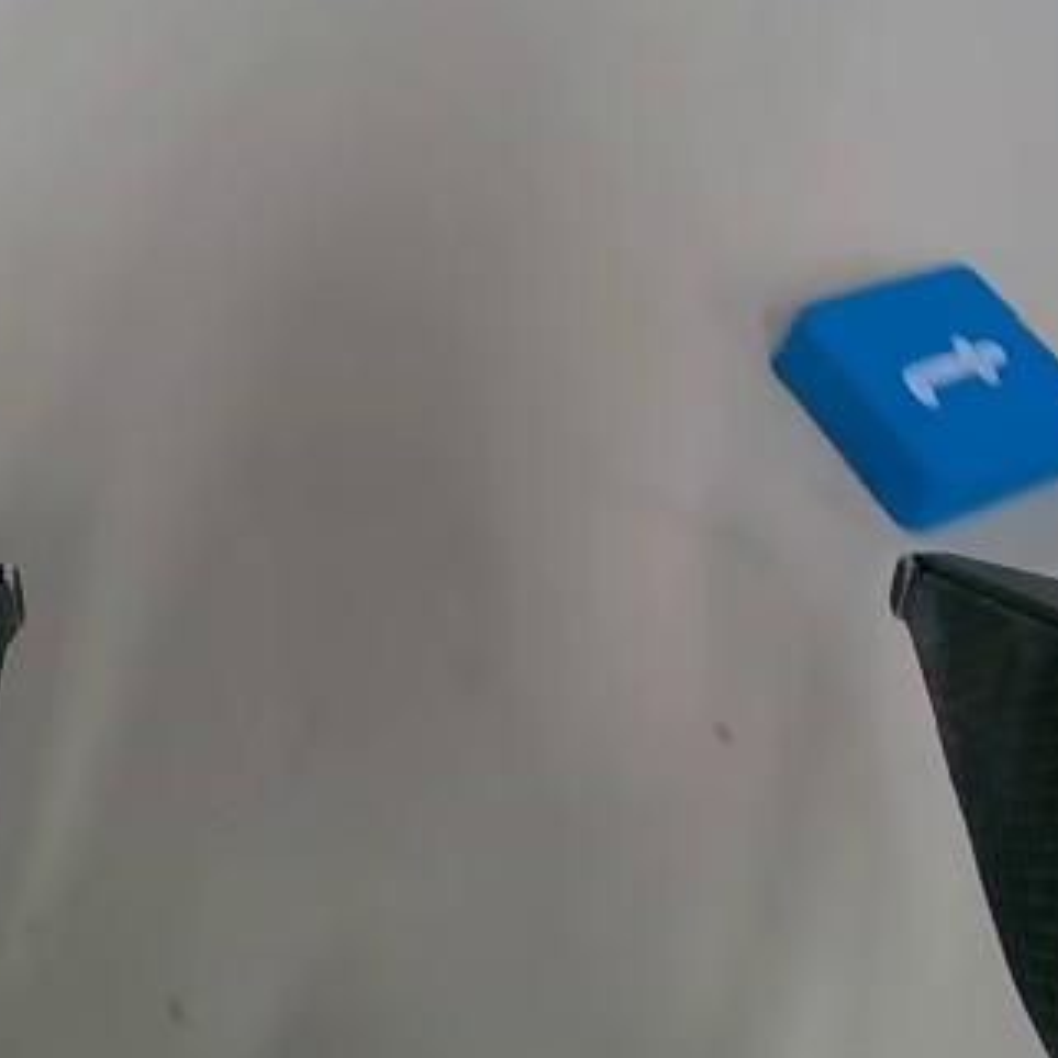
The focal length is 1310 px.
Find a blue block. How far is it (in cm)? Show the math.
Pixel: (944, 403)
Edges: (861, 292), (1020, 490)
Span in pixels = √((1020 − 861)² + (490 − 292)²) = 254 px
Physical span ≈ 3.3 cm
Depth = focal length × physical span ÷ span in pixels = 1310 × 3.3 ÷ 254 = 17.0 cm
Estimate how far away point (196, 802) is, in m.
0.129
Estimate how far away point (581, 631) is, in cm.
14.8
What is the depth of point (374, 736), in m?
0.136
